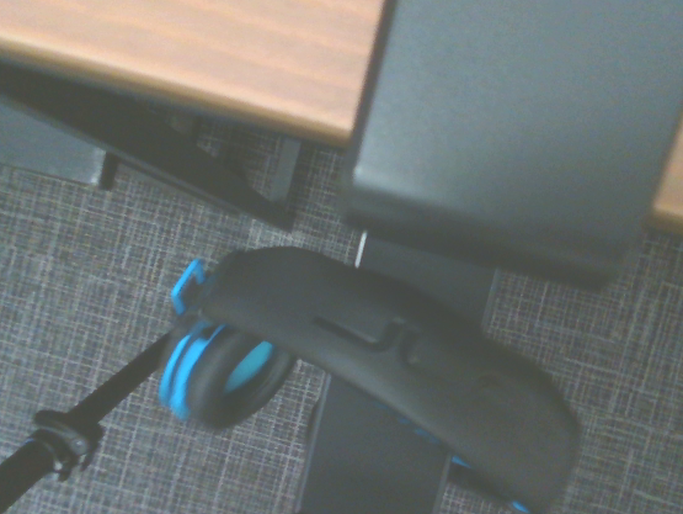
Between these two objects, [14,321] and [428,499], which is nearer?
[428,499]

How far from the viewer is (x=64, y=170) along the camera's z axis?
0.417 meters

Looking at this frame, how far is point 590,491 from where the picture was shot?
0.816 m

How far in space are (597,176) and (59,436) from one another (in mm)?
547

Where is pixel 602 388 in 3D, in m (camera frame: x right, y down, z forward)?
(0.286, 0.144, 0.816)

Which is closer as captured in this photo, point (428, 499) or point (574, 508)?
point (428, 499)

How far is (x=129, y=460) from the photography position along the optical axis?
82.2 cm

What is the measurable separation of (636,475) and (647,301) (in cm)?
19.0

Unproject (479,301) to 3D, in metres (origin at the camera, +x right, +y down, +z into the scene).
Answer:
(0.034, 0.011, 0.183)

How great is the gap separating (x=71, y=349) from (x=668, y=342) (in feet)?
2.202

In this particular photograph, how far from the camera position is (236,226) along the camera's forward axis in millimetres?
860

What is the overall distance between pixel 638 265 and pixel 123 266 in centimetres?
57.7

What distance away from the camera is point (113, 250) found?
0.869 m

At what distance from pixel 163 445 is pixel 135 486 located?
5.3cm

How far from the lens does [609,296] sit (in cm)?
81.5

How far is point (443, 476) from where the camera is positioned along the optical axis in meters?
0.203

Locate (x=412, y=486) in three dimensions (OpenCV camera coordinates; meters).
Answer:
(0.019, 0.063, 0.204)

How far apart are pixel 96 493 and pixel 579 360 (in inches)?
21.51

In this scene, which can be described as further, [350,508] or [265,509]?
[265,509]

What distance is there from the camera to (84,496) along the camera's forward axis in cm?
82.6

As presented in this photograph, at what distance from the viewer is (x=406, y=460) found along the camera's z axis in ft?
0.669
